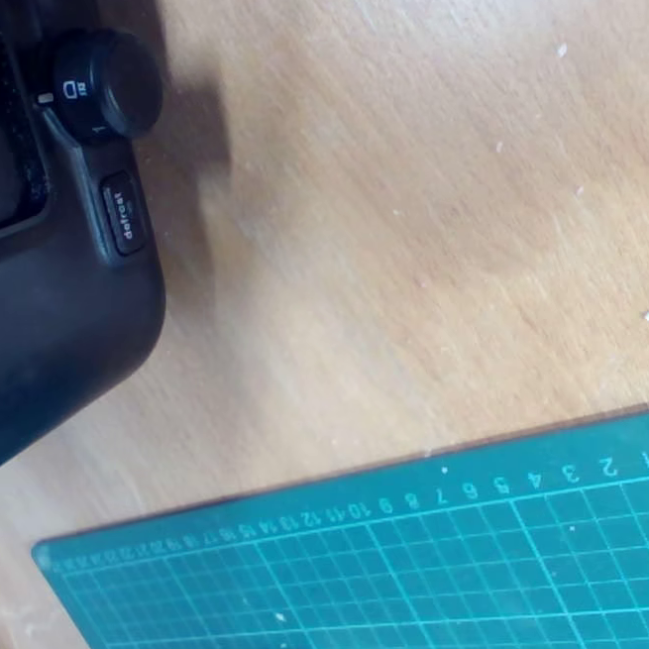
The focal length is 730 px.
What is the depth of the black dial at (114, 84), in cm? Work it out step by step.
Physical size: about 3.8 cm
Opposite edges: (52, 89), (160, 82)
Size in the image = sqrt((160 - 52)^2 + (89 - 82)^2) = 108 px
Depth = focal length * physical size / size in the image = 730 * 3.8 / 108 = 25.7 cm
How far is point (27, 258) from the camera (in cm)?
24.3
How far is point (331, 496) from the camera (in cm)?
36.1
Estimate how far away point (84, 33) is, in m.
0.248
